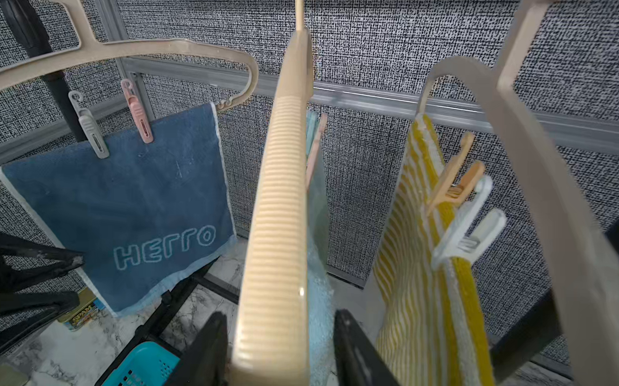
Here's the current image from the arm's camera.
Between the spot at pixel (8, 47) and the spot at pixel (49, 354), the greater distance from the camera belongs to the spot at pixel (49, 354).
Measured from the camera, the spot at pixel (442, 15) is 0.380 m away.
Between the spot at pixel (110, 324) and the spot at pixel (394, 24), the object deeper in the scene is the spot at pixel (110, 324).
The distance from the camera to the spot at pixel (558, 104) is 0.397 m.
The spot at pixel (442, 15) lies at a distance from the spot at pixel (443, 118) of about 0.135 m.
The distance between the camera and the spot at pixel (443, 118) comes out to 0.431 m.
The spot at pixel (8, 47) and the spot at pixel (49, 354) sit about 0.627 m from each other.
